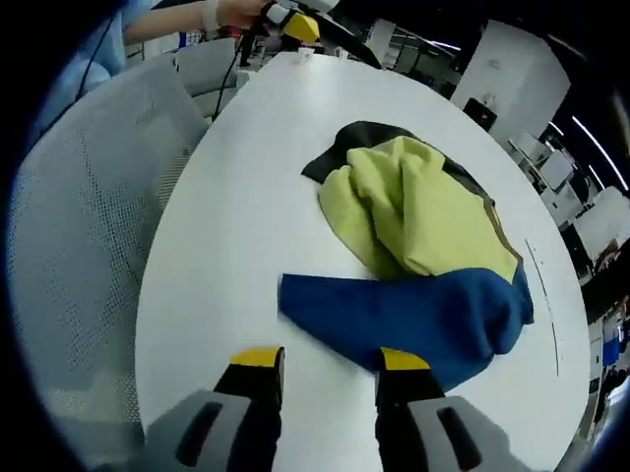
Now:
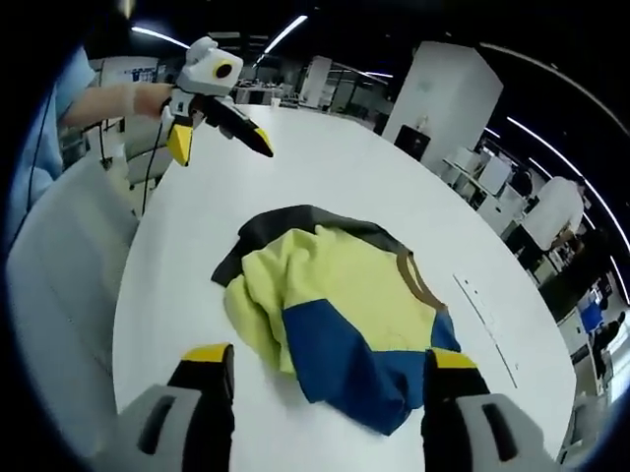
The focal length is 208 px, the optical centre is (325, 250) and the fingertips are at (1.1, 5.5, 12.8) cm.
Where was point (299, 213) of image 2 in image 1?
[401, 132]
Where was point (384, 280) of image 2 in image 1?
[474, 219]
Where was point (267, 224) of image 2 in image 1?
[369, 132]
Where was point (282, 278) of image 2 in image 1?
[394, 177]
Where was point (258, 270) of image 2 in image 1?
[366, 163]
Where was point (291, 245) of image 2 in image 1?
[402, 150]
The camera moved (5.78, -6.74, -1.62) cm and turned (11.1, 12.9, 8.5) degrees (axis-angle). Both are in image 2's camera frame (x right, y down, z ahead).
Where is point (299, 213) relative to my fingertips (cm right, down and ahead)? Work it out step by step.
In image 1: (401, 132)
Lens distortion: too large to triangulate
Depth ≈ 29.3 cm
Right of the camera = (x − centre x) × depth / focal length = (299 − 325) × 29.3 / 208 = -3.7 cm
Down from the camera = (y − centre y) × depth / focal length = (213 − 250) × 29.3 / 208 = -5.2 cm
From the fingertips = (right, down, depth) − fingertips = (-3.7, -5.2, 29.3) − (1.1, 5.5, 12.8) = (-4.8, -10.7, 16.5) cm
Between the fingers? no
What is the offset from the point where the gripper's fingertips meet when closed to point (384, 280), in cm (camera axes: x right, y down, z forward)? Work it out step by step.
In image 1: (474, 219)
Lens distortion: too large to triangulate
Depth ≈ 28.9 cm
Right of the camera ≈ 8.5 cm
Down from the camera ≈ 4.3 cm
From the fingertips = (right, down, depth) − fingertips = (8.5, 4.3, 28.9) − (1.1, 5.5, 12.8) = (7.4, -1.2, 16.1) cm
Between the fingers? no
